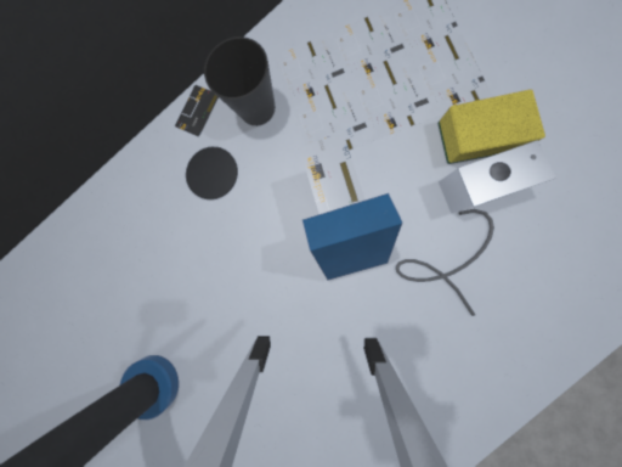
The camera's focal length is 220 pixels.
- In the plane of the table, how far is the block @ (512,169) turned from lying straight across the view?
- 19 deg
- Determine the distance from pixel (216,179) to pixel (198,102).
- 0.15 metres
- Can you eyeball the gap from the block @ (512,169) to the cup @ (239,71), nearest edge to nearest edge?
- 0.28 metres
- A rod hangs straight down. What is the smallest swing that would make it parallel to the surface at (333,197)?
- 90 deg
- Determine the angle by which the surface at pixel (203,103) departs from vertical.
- 90 deg
